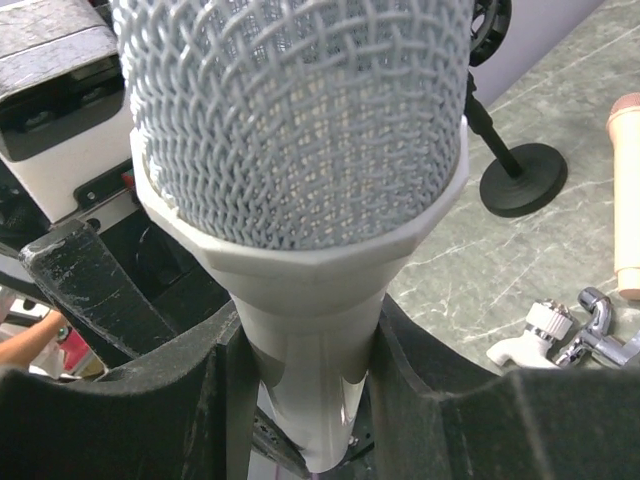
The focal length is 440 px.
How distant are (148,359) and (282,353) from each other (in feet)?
0.095

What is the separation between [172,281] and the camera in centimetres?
19.0

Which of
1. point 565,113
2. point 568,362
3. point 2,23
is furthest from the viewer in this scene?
point 565,113

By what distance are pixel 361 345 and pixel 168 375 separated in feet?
0.147

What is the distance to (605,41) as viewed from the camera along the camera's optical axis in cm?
58.4

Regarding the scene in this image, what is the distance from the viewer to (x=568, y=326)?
1.331 feet

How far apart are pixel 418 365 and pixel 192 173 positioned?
0.167 ft

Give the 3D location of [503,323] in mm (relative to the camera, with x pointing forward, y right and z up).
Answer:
(471, 202, -92)

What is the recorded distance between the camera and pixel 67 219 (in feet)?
0.524

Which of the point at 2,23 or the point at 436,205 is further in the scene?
the point at 2,23

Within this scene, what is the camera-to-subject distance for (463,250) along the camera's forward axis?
0.566m

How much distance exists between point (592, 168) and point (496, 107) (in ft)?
0.718

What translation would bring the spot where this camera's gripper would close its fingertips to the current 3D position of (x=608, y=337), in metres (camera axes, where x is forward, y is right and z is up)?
(0.221, 0.254, -0.067)

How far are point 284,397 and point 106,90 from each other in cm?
10.9

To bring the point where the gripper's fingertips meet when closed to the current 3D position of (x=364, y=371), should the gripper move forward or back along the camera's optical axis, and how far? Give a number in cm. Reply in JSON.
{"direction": "back", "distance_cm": 3.3}

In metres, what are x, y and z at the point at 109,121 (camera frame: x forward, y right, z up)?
(0.151, -0.072, 0.041)

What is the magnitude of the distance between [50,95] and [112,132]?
29 millimetres

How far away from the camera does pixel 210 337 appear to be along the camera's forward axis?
96 mm

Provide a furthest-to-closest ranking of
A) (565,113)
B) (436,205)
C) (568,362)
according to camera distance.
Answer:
(565,113)
(568,362)
(436,205)

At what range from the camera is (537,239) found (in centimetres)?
49.8

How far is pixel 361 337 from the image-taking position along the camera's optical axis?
9.8 cm

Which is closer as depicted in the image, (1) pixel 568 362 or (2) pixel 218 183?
(2) pixel 218 183

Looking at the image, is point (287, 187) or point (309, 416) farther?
point (309, 416)

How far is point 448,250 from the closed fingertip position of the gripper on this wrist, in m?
0.468

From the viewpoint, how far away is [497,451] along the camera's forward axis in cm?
3.7

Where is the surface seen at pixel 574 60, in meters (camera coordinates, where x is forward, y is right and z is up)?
(0.607, 0.366, 0.258)

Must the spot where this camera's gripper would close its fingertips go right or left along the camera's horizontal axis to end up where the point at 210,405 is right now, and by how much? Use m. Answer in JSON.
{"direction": "left", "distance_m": 0.018}
